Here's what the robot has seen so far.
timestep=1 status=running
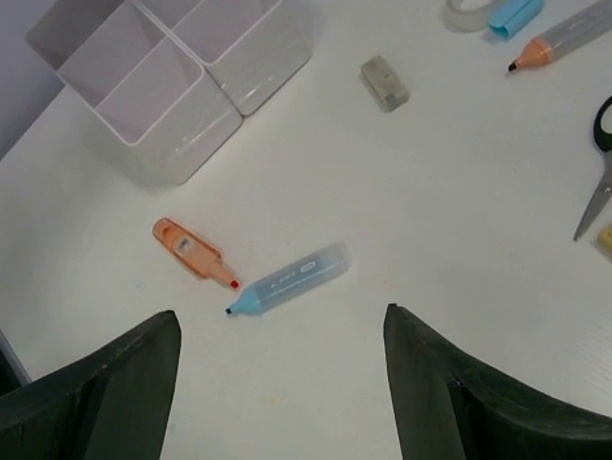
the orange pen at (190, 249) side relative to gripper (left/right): left
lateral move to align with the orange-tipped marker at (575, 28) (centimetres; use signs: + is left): -20.9
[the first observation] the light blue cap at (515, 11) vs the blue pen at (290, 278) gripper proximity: blue pen
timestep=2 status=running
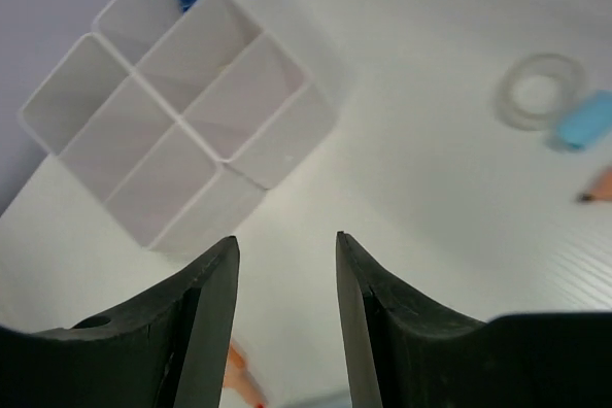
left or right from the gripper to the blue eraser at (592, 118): right
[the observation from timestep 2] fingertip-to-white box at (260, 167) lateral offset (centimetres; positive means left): +2.6
